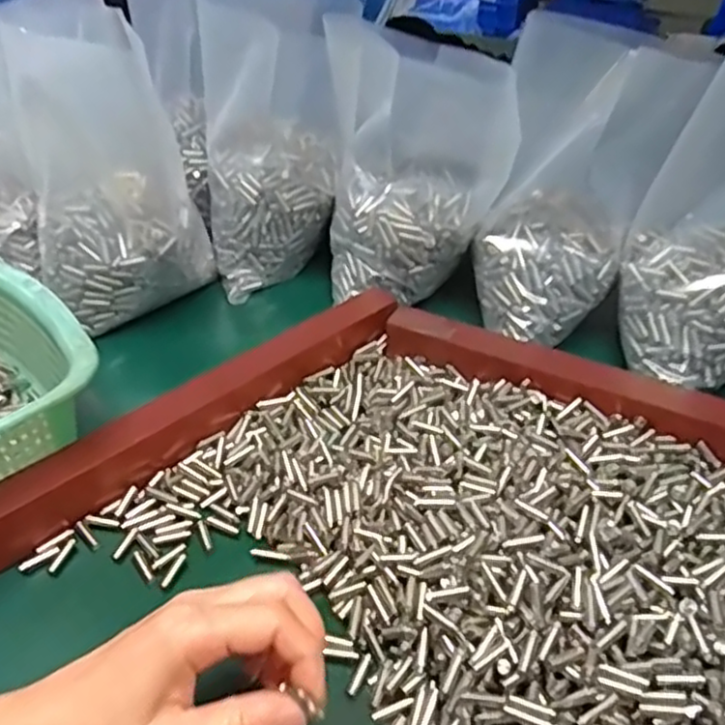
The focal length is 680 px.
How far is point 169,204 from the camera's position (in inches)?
21.06

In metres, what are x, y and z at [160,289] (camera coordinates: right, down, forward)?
(-0.160, -0.058, 0.537)

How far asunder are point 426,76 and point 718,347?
28.2 centimetres

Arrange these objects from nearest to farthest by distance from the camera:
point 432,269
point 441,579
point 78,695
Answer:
point 78,695, point 441,579, point 432,269

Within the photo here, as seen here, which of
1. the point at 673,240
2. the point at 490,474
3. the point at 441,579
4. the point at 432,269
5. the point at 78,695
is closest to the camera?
the point at 78,695

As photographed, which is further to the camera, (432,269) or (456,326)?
(432,269)

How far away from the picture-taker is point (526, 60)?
0.466 m

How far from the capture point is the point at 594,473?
40.9 cm

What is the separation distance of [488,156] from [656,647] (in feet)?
1.067

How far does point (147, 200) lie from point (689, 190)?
0.395 m

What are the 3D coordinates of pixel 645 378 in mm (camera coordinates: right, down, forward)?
(192, 11, 465)

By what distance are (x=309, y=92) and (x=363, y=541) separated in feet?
1.302

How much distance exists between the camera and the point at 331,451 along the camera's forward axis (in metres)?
0.432

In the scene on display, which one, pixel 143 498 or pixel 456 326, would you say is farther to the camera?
pixel 456 326

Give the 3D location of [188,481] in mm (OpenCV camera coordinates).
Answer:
(-107, 73, 420)

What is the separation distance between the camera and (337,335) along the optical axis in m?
0.495

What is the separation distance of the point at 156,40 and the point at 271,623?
531mm

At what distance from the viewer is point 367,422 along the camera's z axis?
44.9 cm

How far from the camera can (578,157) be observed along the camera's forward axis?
1.457 feet

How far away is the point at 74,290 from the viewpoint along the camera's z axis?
0.513 meters

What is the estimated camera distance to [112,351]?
54.3 cm

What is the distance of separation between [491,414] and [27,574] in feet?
0.945

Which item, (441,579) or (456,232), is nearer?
(441,579)
